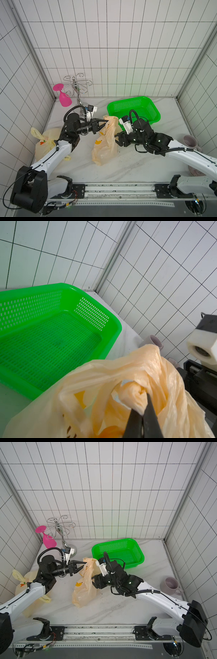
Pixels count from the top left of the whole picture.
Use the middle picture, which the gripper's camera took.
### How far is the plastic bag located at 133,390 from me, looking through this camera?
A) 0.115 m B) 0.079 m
B

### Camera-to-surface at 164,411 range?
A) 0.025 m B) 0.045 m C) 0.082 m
C

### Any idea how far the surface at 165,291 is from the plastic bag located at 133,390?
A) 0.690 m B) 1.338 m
A

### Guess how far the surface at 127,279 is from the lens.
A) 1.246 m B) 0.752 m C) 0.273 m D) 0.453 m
B

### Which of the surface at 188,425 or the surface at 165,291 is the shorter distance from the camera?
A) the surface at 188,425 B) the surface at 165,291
A

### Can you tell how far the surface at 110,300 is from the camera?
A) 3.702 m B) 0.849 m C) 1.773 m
B

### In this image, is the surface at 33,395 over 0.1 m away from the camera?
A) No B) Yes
B

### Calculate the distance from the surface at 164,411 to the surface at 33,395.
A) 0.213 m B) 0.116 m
A

